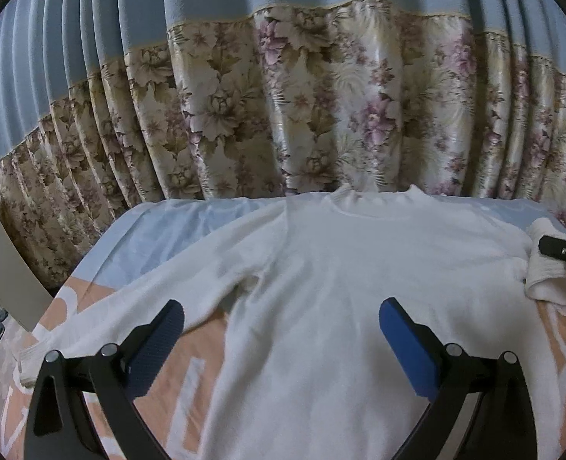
Input: distance from camera to pixel 270,365, in cm?
Output: 18.5 cm.
Input: From where this photo was taken, how far away is pixel 135,337, in cm?
Output: 7.2 cm.
Input: Pixel 270,365 from pixel 308,38, distance, in cm?
Output: 61.5 cm.
Input: Compute the depth of pixel 385,294 in camera coordinates. [cm]
Output: 23.0 cm.
Input: i need the depth for pixel 229,240
[cm]
Output: 33.0 cm.
Input: distance pixel 385,294 and pixel 190,74
[cm]
Output: 55.1 cm.
Input: What's the straight distance from pixel 411,80 over to pixel 135,337, in cm?
Output: 66.3 cm.
